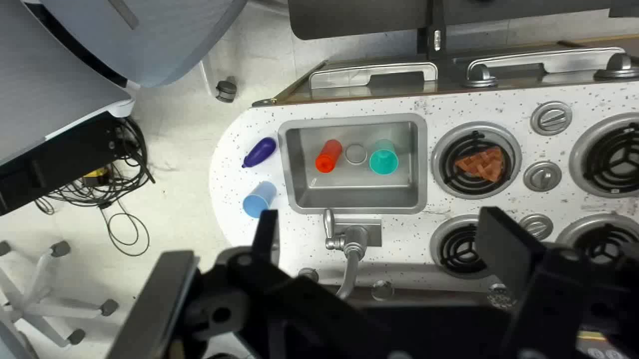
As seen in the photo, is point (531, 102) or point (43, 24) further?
point (43, 24)

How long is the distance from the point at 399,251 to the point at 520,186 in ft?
0.771

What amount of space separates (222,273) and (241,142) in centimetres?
57.8

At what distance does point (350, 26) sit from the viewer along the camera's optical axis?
15.79 inches

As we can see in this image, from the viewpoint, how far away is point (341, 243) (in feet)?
2.145

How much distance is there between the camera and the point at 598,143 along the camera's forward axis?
53.4 centimetres

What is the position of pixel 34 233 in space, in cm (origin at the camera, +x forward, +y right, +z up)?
(179.9, -139.7, -26.2)

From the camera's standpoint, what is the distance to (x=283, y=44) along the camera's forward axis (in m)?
1.148

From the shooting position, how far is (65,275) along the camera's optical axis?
74.51 inches

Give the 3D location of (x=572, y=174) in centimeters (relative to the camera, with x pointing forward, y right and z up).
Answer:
(56.6, 39.1, 1.0)

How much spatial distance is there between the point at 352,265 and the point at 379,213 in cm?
11.8

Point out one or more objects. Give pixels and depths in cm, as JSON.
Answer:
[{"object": "sink", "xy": [354, 199], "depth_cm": 70.0}]

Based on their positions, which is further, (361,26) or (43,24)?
(43,24)

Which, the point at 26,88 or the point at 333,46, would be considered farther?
the point at 333,46

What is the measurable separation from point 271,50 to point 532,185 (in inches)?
34.28

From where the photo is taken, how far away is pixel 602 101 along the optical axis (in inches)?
20.31

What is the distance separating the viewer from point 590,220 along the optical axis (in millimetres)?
591

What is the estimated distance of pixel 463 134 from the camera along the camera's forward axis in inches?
22.41
